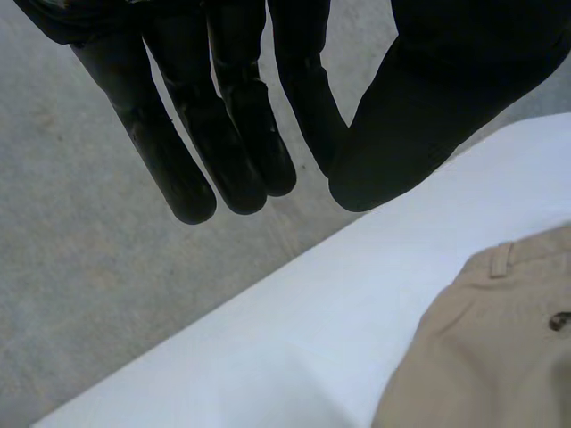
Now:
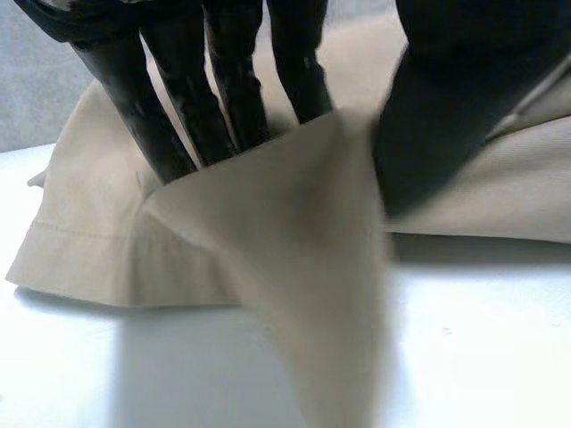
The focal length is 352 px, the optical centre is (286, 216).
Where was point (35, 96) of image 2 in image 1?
[75, 344]
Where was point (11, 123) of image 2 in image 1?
[56, 379]
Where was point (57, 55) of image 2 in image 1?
[89, 298]
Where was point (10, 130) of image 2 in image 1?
[56, 386]
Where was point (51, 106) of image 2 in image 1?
[91, 346]
